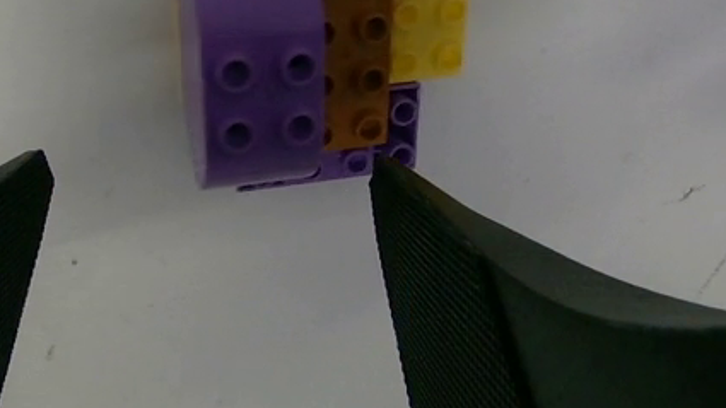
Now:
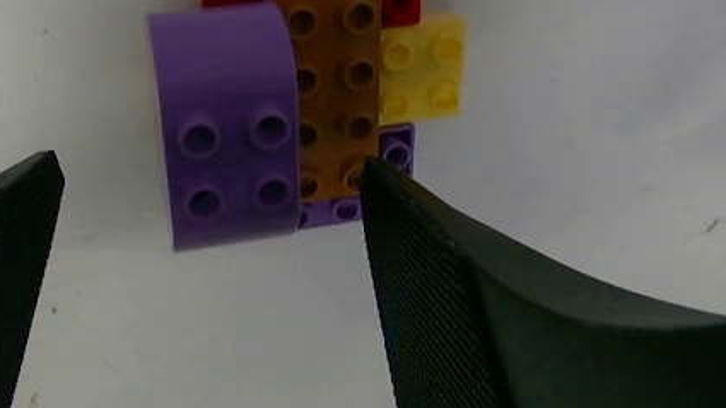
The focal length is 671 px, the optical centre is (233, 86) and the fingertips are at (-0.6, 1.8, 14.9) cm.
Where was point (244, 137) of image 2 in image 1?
[276, 73]
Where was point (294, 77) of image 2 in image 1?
[323, 20]
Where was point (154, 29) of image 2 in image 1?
out of view
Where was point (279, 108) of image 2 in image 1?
[308, 48]
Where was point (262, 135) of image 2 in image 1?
[292, 73]
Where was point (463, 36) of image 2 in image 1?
[466, 0]
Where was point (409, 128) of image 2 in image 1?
[415, 87]
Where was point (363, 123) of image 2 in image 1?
[375, 76]
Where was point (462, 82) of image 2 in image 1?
[464, 44]
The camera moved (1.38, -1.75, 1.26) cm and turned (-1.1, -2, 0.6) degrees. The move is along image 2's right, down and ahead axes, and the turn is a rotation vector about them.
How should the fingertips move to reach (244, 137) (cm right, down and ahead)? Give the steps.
Same point in image 1: (276, 73)
Lens distortion: small
With the camera's turn undone = (276, 73) rotated by (1.1, 2, -0.6) degrees = (299, 59)
Parallax in y = 59 - 137 = -78 px
Pixels from centre = 59 - 86 = -27 px
Depth = (focal length * move down - pixels from centre * move ahead) / parallax = (671 * (-1.75) - (-27) * 1.26) / (-78) = (-1174.25 - (-34.02)) / (-78) = -1140.23 / (-78) = 14.6 cm
Right of the camera = (x - centre x) * depth / focal length = (244 - 233) * 14.6 / 671 = 0.2 cm
Down from the camera = (y - centre y) * depth / focal length = (137 - 86) * 14.6 / 671 = 1.1 cm
From the fingertips = (right, down, depth) - fingertips = (0.2, 1.1, 14.6) - (-0.6, 1.8, 14.9) = (0.8, -0.7, -0.3) cm
If I closed now, would that point be between the fingertips? yes
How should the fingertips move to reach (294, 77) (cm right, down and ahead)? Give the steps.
Same point in image 1: (323, 20)
Lens distortion: small
With the camera's turn undone = (323, 20) rotated by (1.1, 2, -0.6) degrees = (346, 6)
Parallax in y = 6 - 77 = -71 px
Pixels from centre = 6 - 86 = -80 px
Depth = (focal length * move down - pixels from centre * move ahead) / parallax = (671 * (-1.75) - (-80) * 1.26) / (-71) = (-1174.25 - (-100.8)) / (-71) = -1073.45 / (-71) = 15.1 cm
Right of the camera = (x - centre x) * depth / focal length = (294 - 233) * 15.1 / 671 = 1.4 cm
Down from the camera = (y - centre y) * depth / focal length = (77 - 86) * 15.1 / 671 = -0.2 cm
From the fingertips = (right, down, depth) - fingertips = (1.4, -0.2, 15.1) - (-0.6, 1.8, 14.9) = (2.0, -2.0, 0.2) cm
If I closed now, would that point be between the fingertips? no
